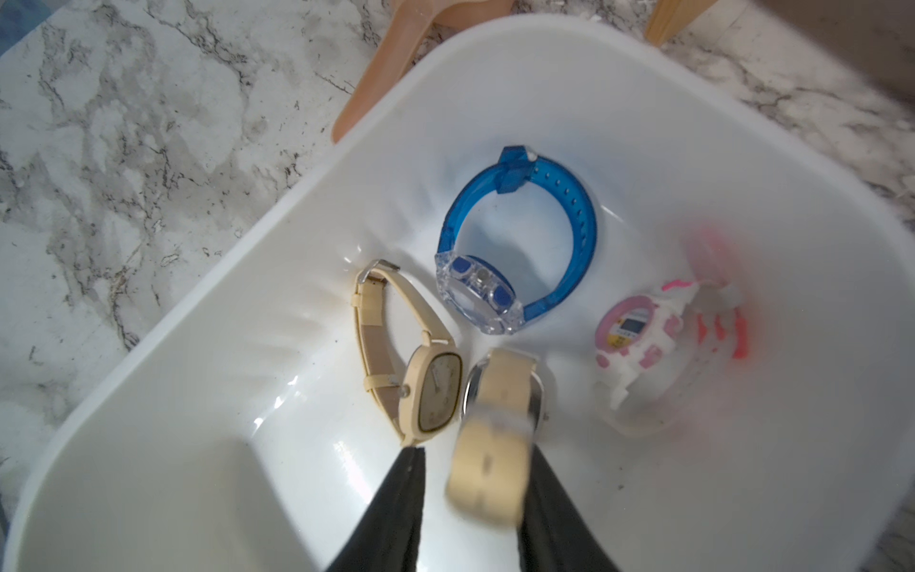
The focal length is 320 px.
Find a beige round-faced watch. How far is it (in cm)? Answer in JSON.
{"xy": [417, 400], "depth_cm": 11.5}
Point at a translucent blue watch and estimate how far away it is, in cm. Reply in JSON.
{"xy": [474, 287], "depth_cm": 11.8}
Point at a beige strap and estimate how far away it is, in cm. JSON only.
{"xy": [379, 382], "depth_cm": 13.4}
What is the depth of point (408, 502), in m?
0.077
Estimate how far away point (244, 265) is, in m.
0.103
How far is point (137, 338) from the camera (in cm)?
17.1
